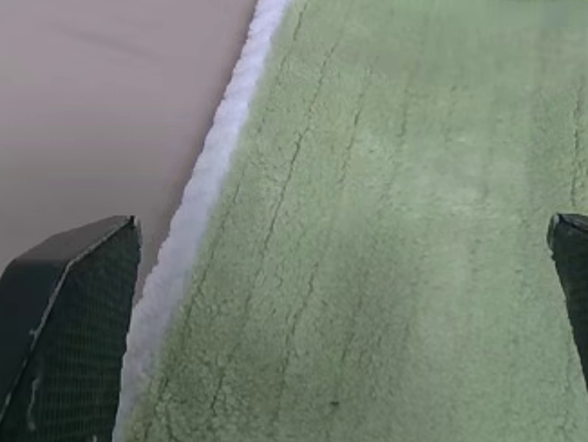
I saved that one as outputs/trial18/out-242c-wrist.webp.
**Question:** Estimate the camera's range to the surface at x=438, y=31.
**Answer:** 21.8 centimeters

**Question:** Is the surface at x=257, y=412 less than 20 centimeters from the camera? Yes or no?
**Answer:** yes

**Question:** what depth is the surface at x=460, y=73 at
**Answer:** 21.1 centimeters

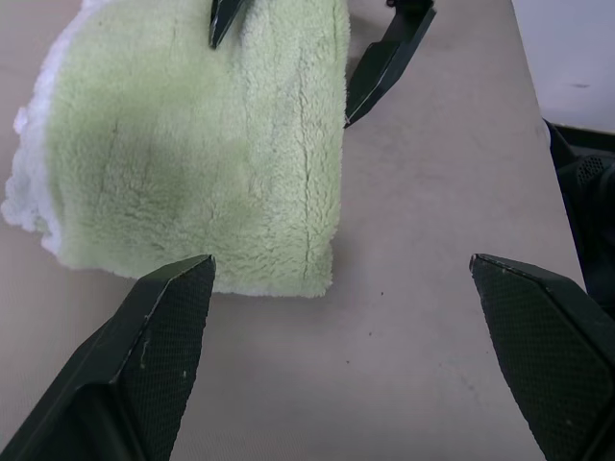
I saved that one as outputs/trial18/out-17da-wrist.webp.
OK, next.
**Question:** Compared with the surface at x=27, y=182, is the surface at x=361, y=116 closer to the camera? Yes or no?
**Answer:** no

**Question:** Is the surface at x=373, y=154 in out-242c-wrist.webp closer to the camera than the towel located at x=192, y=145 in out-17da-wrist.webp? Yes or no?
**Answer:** no

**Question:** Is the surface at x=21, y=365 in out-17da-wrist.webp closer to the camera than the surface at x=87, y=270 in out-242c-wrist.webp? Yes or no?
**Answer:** no

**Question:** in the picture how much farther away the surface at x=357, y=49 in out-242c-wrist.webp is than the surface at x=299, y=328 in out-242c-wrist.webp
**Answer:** 4.7 centimeters

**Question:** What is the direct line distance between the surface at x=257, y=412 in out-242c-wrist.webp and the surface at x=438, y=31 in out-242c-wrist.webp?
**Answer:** 13.0 centimeters

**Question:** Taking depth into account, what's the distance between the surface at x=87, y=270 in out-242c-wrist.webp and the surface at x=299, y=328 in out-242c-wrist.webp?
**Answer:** 8.7 centimeters

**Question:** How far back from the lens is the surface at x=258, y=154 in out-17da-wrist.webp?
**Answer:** 14.6 centimeters

